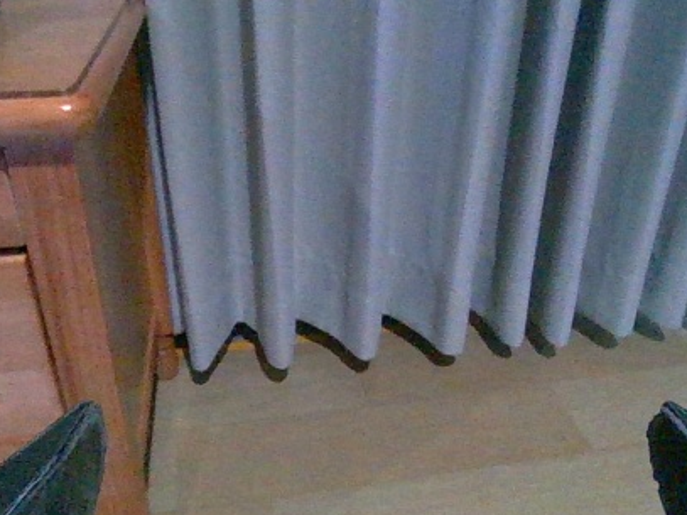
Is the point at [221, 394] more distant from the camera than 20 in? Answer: yes
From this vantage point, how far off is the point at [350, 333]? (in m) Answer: 0.938 m
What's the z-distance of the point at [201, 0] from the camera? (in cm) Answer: 69.5 cm
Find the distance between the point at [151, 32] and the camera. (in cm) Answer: 69.5 cm
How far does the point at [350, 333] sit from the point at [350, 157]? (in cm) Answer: 25.4 cm
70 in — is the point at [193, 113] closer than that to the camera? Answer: yes
